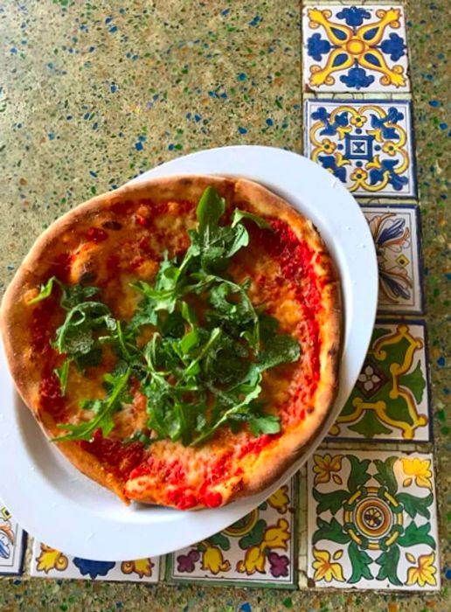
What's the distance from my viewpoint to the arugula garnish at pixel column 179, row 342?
Around 89.3 centimetres.

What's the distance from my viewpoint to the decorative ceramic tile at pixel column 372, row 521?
Around 91.5 centimetres.

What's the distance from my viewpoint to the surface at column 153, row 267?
Around 92.7 centimetres.

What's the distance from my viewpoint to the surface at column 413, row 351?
Around 94.7 centimetres.

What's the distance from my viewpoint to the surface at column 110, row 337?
Around 90.9 centimetres.

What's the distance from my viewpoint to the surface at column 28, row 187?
Around 103.9 centimetres.

